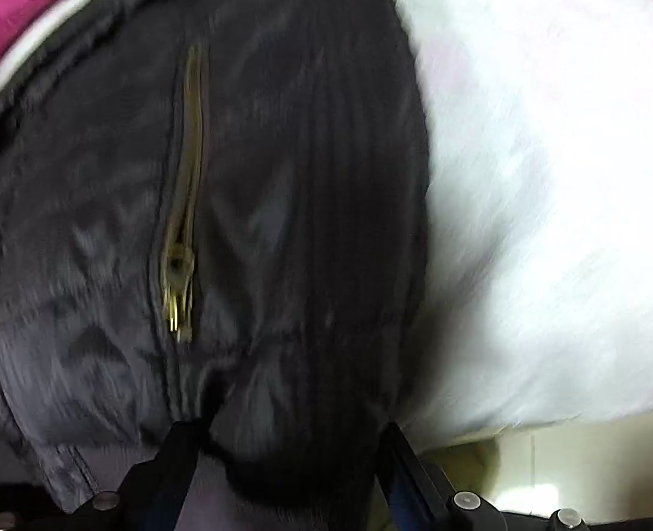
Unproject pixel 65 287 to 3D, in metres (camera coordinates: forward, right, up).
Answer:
(0.143, -0.122, -0.006)

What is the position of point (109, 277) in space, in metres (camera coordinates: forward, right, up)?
(0.136, -0.090, -0.002)

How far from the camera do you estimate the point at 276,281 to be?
11.1cm

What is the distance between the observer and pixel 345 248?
112 mm

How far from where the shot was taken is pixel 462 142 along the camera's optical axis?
0.13m

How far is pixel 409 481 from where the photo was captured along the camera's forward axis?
3.17 inches

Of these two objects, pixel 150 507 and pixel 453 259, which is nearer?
pixel 150 507

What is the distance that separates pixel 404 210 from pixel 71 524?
12.7 centimetres

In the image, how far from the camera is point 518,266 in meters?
0.11

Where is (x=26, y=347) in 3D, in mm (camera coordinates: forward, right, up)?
(149, -163, -38)

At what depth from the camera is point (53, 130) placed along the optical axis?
21.6 cm

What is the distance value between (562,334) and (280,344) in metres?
0.09

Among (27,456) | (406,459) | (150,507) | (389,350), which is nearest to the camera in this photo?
(150,507)

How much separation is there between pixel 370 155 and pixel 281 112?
4.0cm

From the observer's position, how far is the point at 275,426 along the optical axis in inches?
3.75

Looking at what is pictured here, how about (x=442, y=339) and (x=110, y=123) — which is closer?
(x=442, y=339)

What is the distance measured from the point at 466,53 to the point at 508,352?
0.439 ft

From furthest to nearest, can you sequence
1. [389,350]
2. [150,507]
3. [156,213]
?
1. [156,213]
2. [389,350]
3. [150,507]

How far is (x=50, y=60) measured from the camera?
9.35 inches

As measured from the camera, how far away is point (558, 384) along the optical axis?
3.81 inches

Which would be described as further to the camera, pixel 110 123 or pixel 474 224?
pixel 110 123

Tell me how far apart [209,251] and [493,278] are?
0.10 metres
